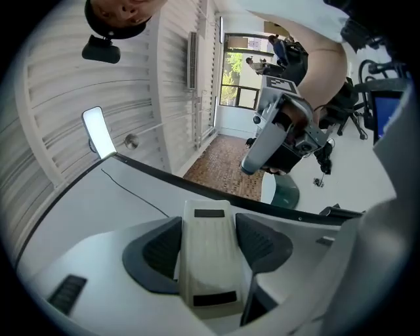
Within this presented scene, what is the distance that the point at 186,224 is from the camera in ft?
0.284

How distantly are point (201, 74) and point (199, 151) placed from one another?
2.537m

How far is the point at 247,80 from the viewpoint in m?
3.801

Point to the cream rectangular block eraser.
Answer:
[208, 259]

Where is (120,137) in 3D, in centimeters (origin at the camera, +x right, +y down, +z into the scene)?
(-135.9, -41.9, 117.7)

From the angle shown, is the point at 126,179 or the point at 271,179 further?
the point at 271,179

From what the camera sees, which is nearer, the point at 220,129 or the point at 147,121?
the point at 147,121

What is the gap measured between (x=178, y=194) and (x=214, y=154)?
3551 mm

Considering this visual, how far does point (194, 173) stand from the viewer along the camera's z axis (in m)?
2.754

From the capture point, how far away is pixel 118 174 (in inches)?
7.35

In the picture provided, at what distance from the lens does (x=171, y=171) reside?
8.236ft

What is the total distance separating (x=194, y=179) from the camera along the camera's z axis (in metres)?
2.545

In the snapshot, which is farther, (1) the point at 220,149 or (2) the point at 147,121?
(1) the point at 220,149

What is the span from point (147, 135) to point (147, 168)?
1961mm

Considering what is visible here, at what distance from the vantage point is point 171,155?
262.9 cm

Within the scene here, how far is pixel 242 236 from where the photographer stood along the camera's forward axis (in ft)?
0.250

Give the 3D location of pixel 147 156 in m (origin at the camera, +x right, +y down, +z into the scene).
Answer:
(-1.295, -0.190, 1.855)

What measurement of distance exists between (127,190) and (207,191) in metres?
0.158
